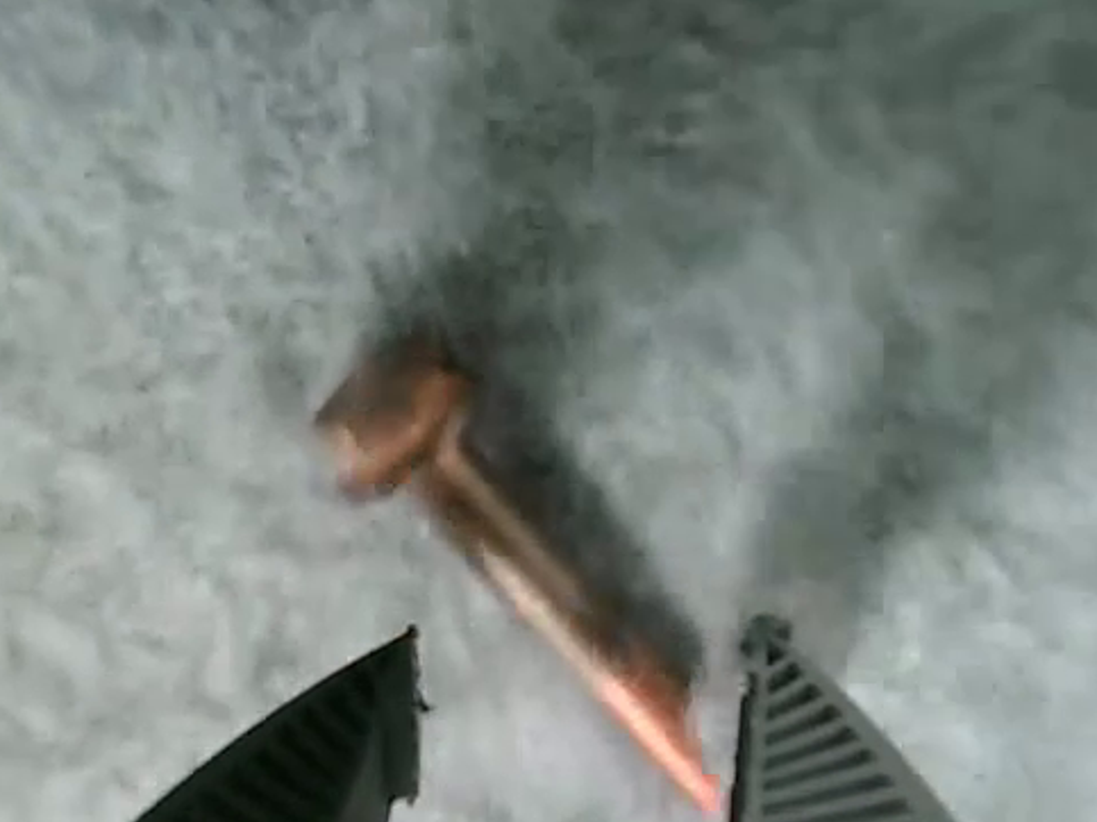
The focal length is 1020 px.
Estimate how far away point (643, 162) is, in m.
0.110
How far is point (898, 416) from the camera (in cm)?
12.0
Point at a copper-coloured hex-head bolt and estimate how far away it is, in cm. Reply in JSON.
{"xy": [394, 423], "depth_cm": 12.4}
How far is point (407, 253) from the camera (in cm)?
11.6
